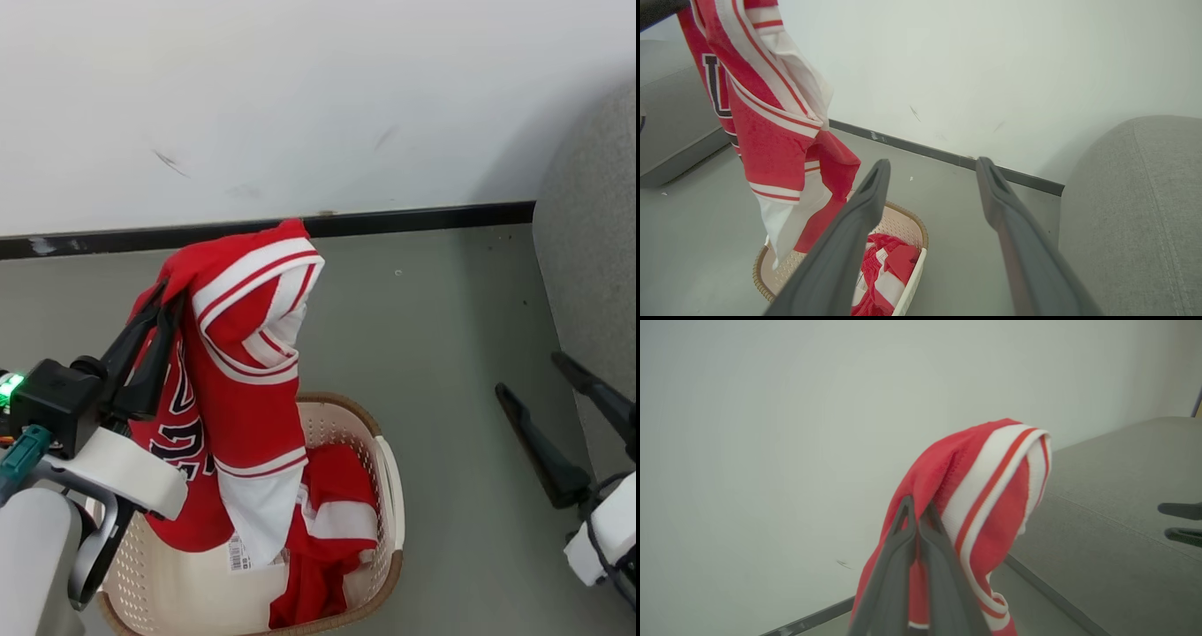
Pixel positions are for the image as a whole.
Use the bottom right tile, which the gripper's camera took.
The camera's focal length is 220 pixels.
The distance between the camera and the seat located at (1115, 495) comes out to 40.4cm.
The distance from the camera to the surface at (1084, 534) is 41.1cm.
In this image, the depth of the surface at (960, 357) is roughly 49.1cm.
